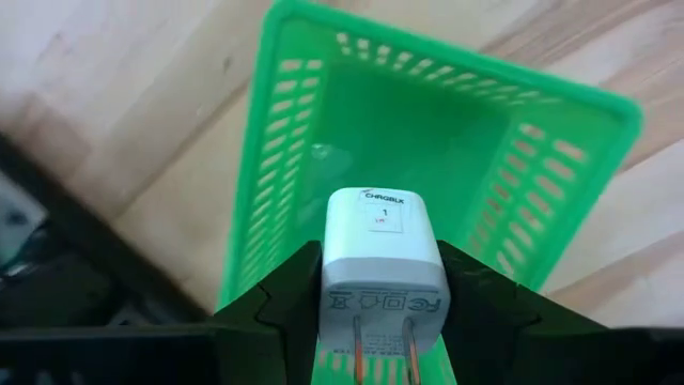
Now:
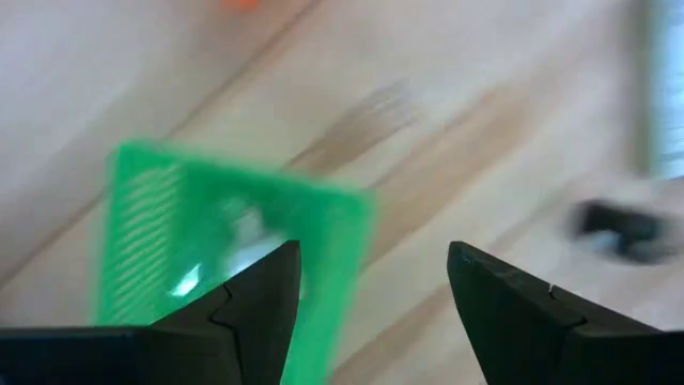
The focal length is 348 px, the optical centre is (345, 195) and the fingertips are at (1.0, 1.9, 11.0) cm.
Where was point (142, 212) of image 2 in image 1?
[287, 115]
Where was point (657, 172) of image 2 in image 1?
out of view
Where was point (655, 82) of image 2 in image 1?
out of view
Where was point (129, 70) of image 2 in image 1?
out of view
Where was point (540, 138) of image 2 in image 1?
out of view
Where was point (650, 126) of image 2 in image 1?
out of view
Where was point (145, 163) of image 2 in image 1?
[296, 41]
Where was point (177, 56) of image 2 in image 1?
out of view
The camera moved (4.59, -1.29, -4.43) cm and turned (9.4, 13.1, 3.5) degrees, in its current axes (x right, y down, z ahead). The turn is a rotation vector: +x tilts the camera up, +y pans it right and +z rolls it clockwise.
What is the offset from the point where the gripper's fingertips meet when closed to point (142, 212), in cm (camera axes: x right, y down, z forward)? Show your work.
Same point in image 1: (287, 115)
Lens distortion: small
Without the rotation = (287, 115) rotated by (-9.4, -13.1, -3.5) degrees = (199, 177)
Disparity in x = 199 - 142 = 57 px
Pixels from centre = 199 - 345 = -146 px
Depth = (focal length * move right - pixels from centre * move ahead) / disparity = (348 * 4.59 - (-146) * (-4.43)) / 57 = (1597.32 - 646.78) / 57 = 950.54 / 57 = 16.7 cm
Right of the camera = (x - centre x) * depth / focal length = (142 - 345) * 16.7 / 348 = -9.7 cm
Down from the camera = (y - centre y) * depth / focal length = (212 - 195) * 16.7 / 348 = 0.8 cm
Offset = (right, down, depth) - fingertips = (-9.7, 0.8, 16.7) - (1.0, 1.9, 11.0) = (-10.7, -1.1, 5.7) cm
Between the fingers? no
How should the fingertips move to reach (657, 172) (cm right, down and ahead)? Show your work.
Same point in image 1: out of view, so can't triangulate
Estimated depth: about 22.7 cm
Right of the camera: about 20.7 cm
Down from the camera: about -1.5 cm
Offset = (right, down, depth) - fingertips = (20.7, -1.5, 22.7) - (1.0, 1.9, 11.0) = (19.7, -3.4, 11.7) cm
Between the fingers? no
